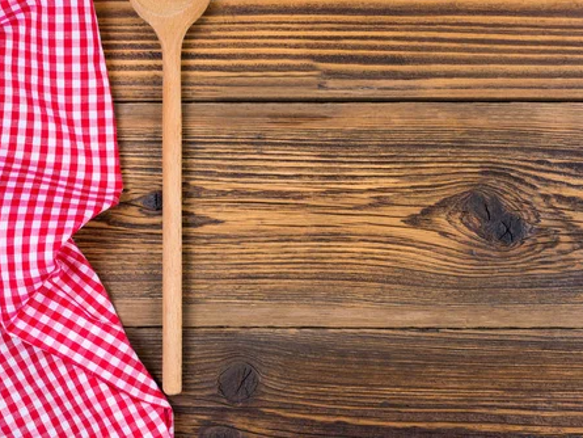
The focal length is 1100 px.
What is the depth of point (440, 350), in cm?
74.6
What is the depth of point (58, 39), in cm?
72.7
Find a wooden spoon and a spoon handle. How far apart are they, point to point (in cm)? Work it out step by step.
Wooden spoon: at (169, 13), depth ≈ 72.8 cm
Spoon handle: at (172, 215), depth ≈ 72.4 cm
Difference across the image ≈ 13.4 cm
Depth difference = 72.8 - 72.4 = 0.4 cm
Total distance = sqrt(difference across the image^2 + depth difference^2) = sqrt(13.4^2 + 0.4^2) = 13.4 cm
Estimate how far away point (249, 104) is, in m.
0.74
